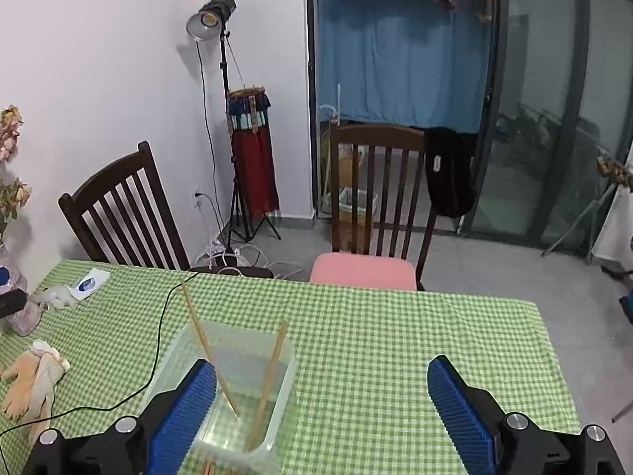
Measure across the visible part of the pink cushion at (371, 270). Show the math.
Physical size ≈ 36.2 cm
Edge pixels: (313, 266), (415, 274)
Size in the image = sqrt((415 - 313)^2 + (274 - 266)^2) = 102 px
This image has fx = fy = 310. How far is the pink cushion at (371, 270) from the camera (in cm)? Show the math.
Distance = focal length * physical size / size in the image = 310 * 36.2 / 102 = 110.0 cm
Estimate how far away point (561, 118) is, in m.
1.338
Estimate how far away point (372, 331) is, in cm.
55.3
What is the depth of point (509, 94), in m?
1.381
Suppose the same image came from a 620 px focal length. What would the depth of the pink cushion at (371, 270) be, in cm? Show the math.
Distance = focal length * physical size / size in the image = 620 * 36.2 / 102 = 220.0 cm
